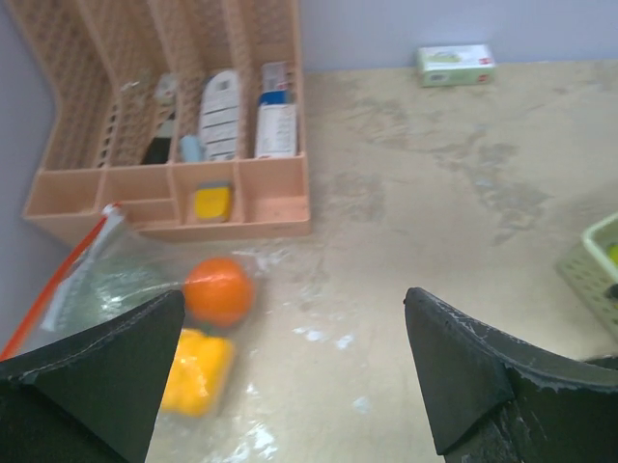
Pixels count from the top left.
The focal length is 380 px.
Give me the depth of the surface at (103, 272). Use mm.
429 mm
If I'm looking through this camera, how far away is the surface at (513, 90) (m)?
0.605 m
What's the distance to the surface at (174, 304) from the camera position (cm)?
13.7 cm
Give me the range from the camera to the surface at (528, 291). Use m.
0.458 m
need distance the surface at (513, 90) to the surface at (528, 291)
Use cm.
34.5 cm
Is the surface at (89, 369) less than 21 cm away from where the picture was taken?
Yes
